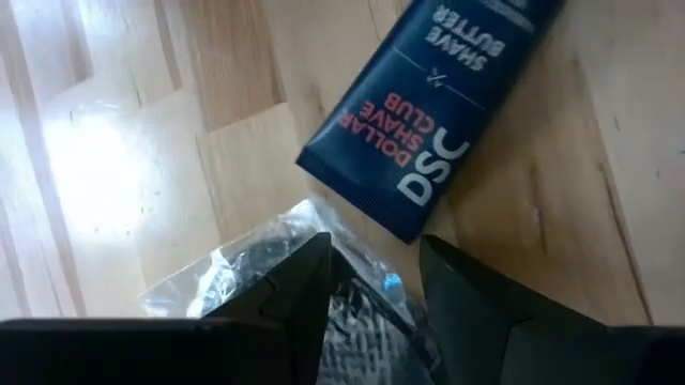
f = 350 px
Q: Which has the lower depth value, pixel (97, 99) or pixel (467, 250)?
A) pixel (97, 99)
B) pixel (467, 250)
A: B) pixel (467, 250)
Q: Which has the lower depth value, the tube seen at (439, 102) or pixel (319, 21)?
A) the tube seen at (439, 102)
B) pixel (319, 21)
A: A) the tube seen at (439, 102)
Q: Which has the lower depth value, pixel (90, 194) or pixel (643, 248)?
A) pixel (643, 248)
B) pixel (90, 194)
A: A) pixel (643, 248)
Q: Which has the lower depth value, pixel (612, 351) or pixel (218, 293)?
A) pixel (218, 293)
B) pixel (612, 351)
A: B) pixel (612, 351)
